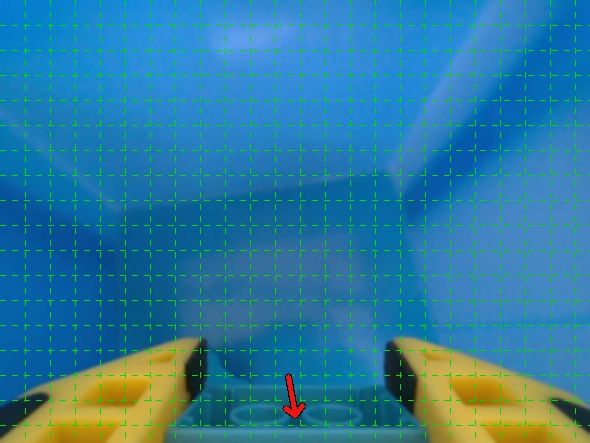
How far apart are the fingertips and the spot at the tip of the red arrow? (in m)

0.015 meters

